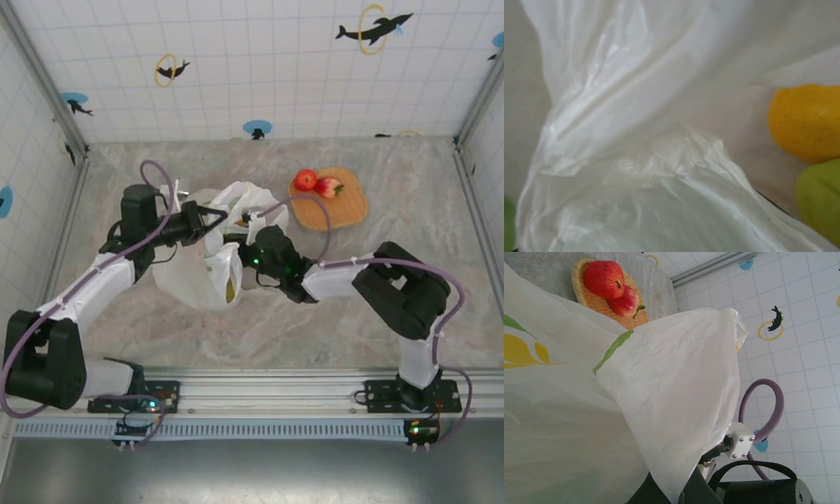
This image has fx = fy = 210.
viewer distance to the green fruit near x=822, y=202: 10.7 centimetres.
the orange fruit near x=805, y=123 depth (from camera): 13.4 centimetres.
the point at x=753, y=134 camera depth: 22.5 centimetres.
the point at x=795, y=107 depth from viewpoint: 13.8 centimetres.
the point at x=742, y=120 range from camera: 23.2 centimetres.
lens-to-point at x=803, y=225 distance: 6.1 centimetres.
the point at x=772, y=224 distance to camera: 7.0 centimetres.
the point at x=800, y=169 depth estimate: 18.0 centimetres.
